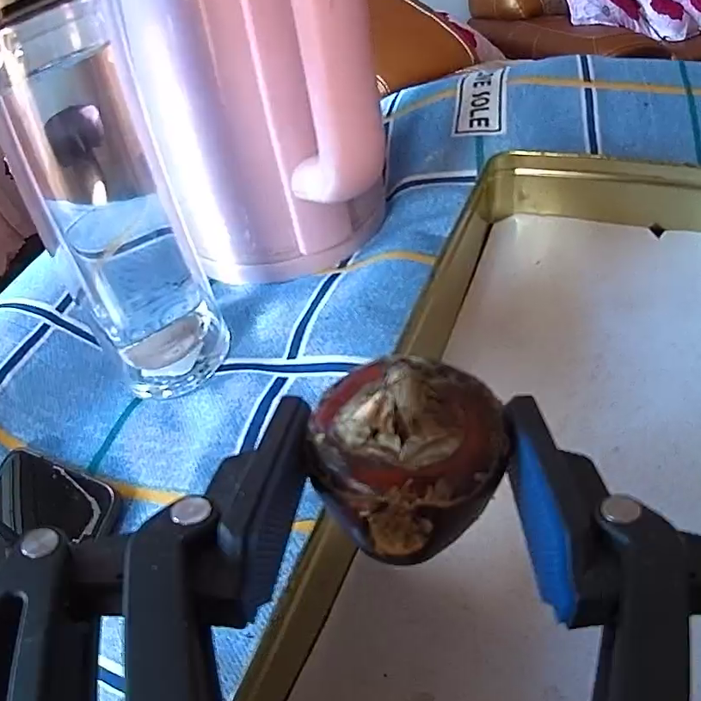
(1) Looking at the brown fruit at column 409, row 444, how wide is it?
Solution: about 41 mm
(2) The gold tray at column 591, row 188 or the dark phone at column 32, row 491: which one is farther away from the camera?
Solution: the gold tray
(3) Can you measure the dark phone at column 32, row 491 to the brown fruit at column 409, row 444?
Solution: about 193 mm
